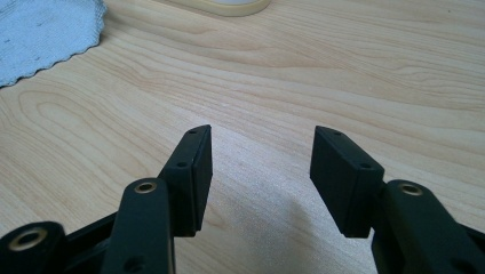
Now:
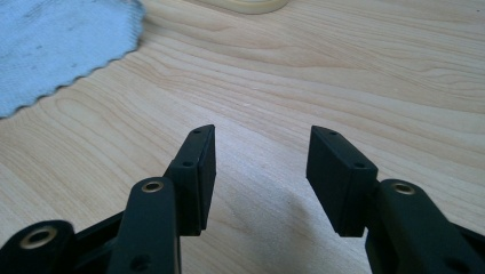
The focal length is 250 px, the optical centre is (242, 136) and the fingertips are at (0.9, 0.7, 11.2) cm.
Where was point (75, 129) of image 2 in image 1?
[57, 133]
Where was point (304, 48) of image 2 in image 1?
[283, 49]
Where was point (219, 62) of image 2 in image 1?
[199, 64]
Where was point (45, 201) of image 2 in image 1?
[25, 204]
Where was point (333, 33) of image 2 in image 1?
[312, 34]
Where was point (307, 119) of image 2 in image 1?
[284, 117]
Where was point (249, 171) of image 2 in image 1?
[227, 169]
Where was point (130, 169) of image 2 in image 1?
[111, 170]
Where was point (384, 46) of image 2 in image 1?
[360, 46]
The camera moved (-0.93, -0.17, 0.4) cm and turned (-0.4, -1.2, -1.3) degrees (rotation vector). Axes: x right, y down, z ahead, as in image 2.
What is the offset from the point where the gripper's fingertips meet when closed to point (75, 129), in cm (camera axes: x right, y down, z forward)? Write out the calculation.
Same point in image 1: (57, 133)
Lens distortion: small
Corrected for the turn = (57, 133) rotated by (0.4, 1.2, 1.3) degrees = (65, 127)
Disparity in x = 65 - 75 = -10 px
Pixels from centre = 65 - 242 = -177 px
Depth = (focal length * move right - pixels from centre * move ahead) / disparity = (250 * (-0.93) - (-177) * 0.4) / (-10) = (-232.5 - (-70.8)) / (-10) = -161.7 / (-10) = 16.2 cm
Right of the camera = (x - centre x) * depth / focal length = (75 - 242) * 16.2 / 250 = -10.8 cm
Down from the camera = (y - centre y) * depth / focal length = (129 - 136) * 16.2 / 250 = -0.5 cm
Offset = (right, down, depth) - fingertips = (-10.8, -0.5, 16.2) - (0.9, 0.7, 11.2) = (-11.7, -1.2, 5.0) cm
Is that point where the fingertips would close? no
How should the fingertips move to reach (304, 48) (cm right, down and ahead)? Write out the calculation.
Same point in image 1: (283, 49)
Lens distortion: small
Corrected for the turn = (283, 49) rotated by (0.4, 1.2, 1.3) degrees = (291, 48)
Disparity in x = 291 - 304 = -13 px
Pixels from centre = 291 - 242 = 49 px
Depth = (focal length * move right - pixels from centre * move ahead) / disparity = (250 * (-0.93) - 49 * 0.4) / (-13) = (-232.5 - 19.6) / (-13) = -252.1 / (-13) = 19.4 cm
Right of the camera = (x - centre x) * depth / focal length = (304 - 242) * 19.4 / 250 = 4.8 cm
Down from the camera = (y - centre y) * depth / focal length = (48 - 136) * 19.4 / 250 = -6.8 cm
Offset = (right, down, depth) - fingertips = (4.8, -6.8, 19.4) - (0.9, 0.7, 11.2) = (3.9, -7.5, 8.2) cm
Is that point where the fingertips would close? no
